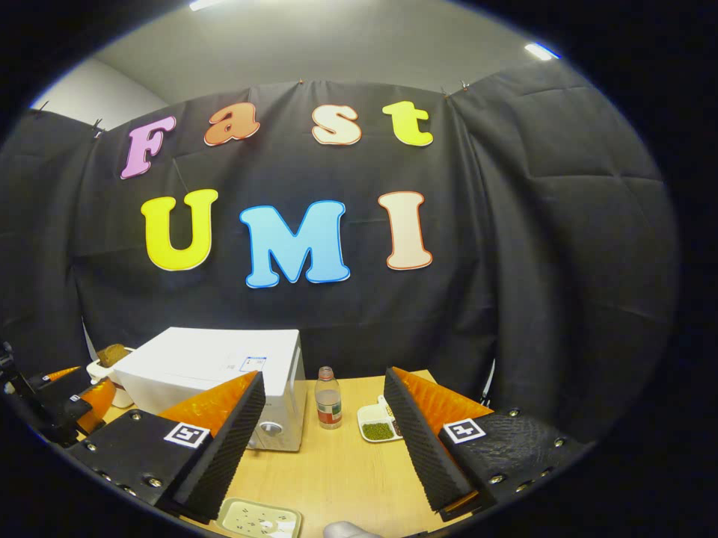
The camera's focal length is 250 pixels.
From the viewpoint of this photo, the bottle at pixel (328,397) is 17in away.
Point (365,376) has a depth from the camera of 31in.
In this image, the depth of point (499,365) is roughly 27in.
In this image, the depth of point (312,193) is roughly 29in.
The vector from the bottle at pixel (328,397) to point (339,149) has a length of 33in.
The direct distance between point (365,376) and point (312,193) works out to 29in.
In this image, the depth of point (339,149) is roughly 29in.
